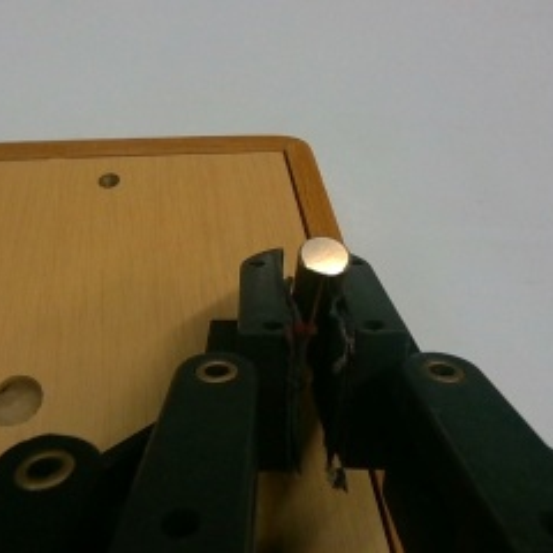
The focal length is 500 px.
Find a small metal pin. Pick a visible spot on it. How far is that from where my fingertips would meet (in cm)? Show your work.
Where the fingertips would meet: pixel (296, 310), depth: about 11.4 cm
Small metal pin: pixel (323, 256), depth: about 7.9 cm
Forward = object depth - fingertip depth = 7.9 - 11.4 = -3.5 cm
Right of the fingertips: about 0.1 cm
Down from the fingertips: about -1.1 cm
Total distance = sqrt(forward^2 + right^2 + down^2) = sqrt((-3.5)^2 + 0.1^2 + (-1.1)^2) = 3.7 cm
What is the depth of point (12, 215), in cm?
12.0
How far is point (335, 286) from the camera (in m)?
0.080
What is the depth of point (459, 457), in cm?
5.3
